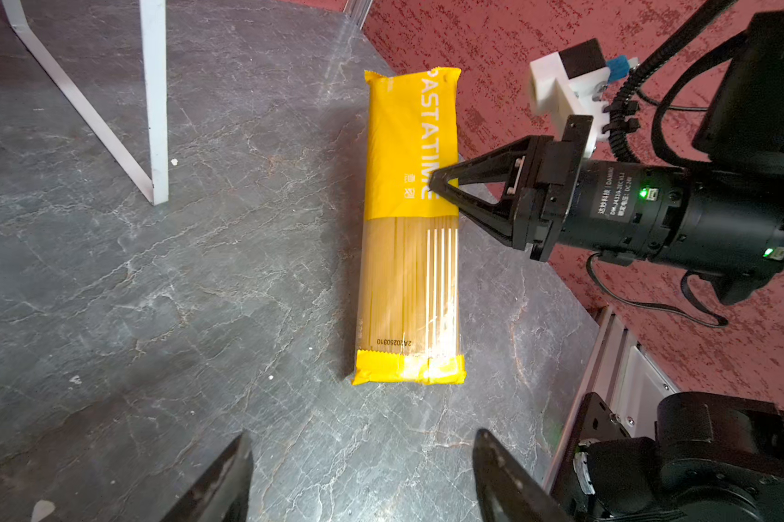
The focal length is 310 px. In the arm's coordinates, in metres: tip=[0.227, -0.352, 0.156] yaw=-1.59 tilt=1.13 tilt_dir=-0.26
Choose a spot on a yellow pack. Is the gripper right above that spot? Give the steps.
Yellow pack: at (408, 304)
Where the gripper would land: (258, 481)
Offset right in the image ≈ 0.084 m
Offset up in the image ≈ 0.109 m
Image right, in the arm's axes = (cos(yaw), sin(yaw)) = (cos(-1.59), sin(-1.59)) = (-0.019, -1.000)
Image up, in the arm's axes = (-sin(yaw), cos(yaw)) = (1.000, -0.019)
Move = offset right × image right + offset up × image up = 0.084 × (-0.019, -1.000) + 0.109 × (1.000, -0.019) = (0.107, -0.086) m
New position = tip + move = (0.227, -0.352) + (0.107, -0.086) = (0.334, -0.438) m
Length of the move = √(0.107² + (-0.086)²) = 0.137 m
Lined up (within 0.02 m)? 0.137 ≥ 0.02, so no
